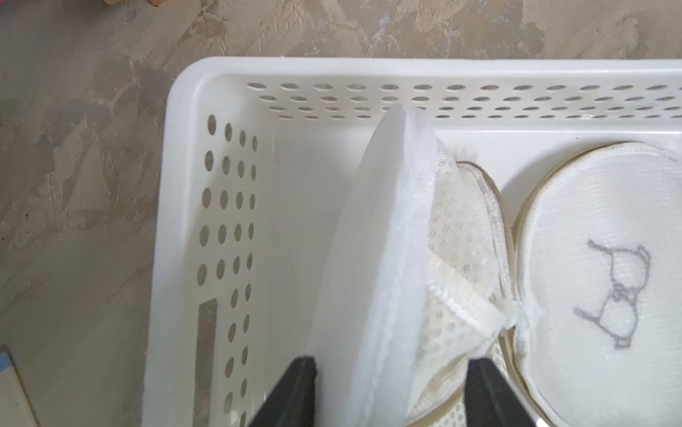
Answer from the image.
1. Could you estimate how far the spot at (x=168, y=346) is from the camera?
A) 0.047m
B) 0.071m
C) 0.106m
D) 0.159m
D) 0.159m
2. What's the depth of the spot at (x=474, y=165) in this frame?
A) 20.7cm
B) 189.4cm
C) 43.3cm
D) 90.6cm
A) 20.7cm
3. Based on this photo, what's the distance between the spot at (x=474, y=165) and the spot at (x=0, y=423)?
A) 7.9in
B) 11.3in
B) 11.3in
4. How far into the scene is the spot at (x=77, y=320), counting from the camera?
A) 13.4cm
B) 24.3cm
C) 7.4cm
B) 24.3cm
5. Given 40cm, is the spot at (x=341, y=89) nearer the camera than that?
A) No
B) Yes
B) Yes
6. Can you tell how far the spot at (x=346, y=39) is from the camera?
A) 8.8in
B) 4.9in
A) 8.8in
